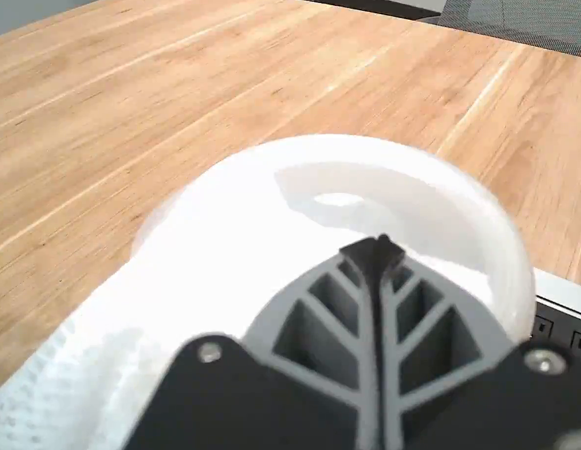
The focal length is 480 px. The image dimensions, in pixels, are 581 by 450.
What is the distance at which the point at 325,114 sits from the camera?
0.57 m

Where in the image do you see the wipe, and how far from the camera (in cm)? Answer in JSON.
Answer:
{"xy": [71, 386], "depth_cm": 12.1}

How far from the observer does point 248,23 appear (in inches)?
31.20

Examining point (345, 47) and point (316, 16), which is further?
point (316, 16)

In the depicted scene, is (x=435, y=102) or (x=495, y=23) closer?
(x=435, y=102)

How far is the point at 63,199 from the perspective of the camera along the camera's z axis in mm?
478

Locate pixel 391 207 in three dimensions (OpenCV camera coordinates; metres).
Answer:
(0.028, -0.004, 0.134)

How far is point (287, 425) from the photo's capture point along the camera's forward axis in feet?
0.23

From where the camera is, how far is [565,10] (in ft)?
2.45

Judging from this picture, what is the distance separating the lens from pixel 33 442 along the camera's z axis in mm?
117

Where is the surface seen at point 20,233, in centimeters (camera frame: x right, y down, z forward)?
(-24.3, 1.1, 44.5)

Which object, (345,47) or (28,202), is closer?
(28,202)

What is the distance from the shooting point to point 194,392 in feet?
0.25

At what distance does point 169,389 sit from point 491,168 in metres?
0.47

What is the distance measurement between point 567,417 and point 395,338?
0.03m

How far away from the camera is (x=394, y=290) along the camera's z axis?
103 millimetres

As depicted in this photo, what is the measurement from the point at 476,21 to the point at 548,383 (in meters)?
1.00

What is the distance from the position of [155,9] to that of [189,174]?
530 mm
